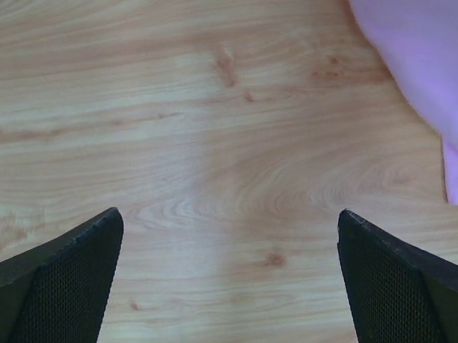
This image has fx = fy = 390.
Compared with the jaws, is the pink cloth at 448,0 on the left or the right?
right

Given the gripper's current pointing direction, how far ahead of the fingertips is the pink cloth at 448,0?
approximately 0.235 m

